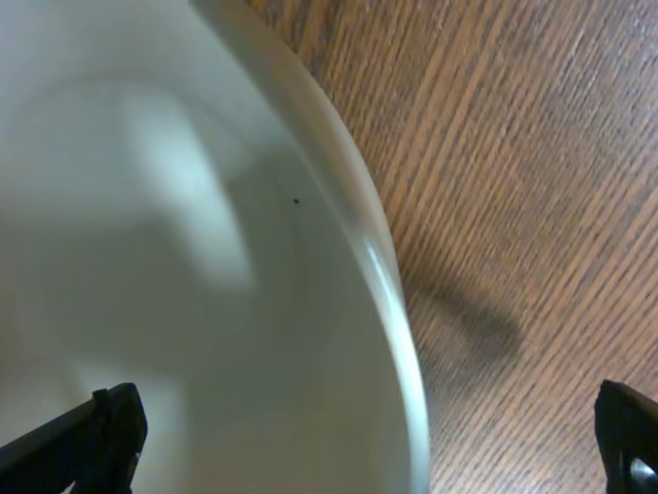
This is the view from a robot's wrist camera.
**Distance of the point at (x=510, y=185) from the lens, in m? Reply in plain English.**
The camera is 0.100 m from the point at (x=510, y=185).

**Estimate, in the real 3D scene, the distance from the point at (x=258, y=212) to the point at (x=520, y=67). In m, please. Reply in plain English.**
Roughly 0.072 m.

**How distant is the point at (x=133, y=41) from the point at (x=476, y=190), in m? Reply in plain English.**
Estimated: 0.088 m.

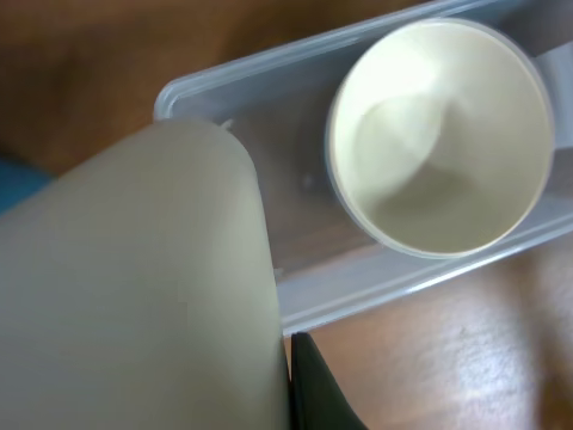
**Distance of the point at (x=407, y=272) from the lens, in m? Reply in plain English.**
The camera is 0.289 m from the point at (x=407, y=272).

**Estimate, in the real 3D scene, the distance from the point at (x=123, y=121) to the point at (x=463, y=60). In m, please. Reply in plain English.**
Roughly 0.289 m.

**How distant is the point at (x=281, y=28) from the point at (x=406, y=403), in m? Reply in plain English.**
Estimated: 0.384 m.

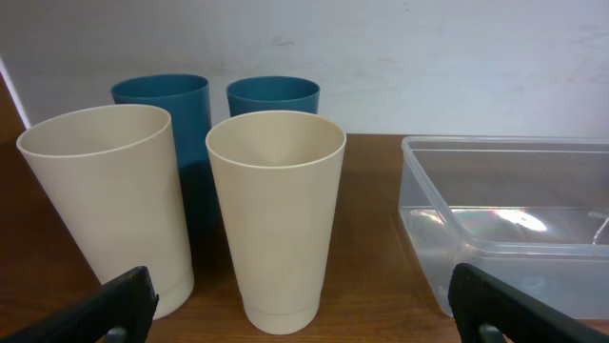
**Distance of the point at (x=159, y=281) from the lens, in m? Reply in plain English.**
The camera is 0.251 m from the point at (x=159, y=281).

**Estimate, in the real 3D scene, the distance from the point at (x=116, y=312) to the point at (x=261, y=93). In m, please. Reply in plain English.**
Roughly 0.278 m.

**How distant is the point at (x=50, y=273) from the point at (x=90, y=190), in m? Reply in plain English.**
Estimated: 0.201 m.

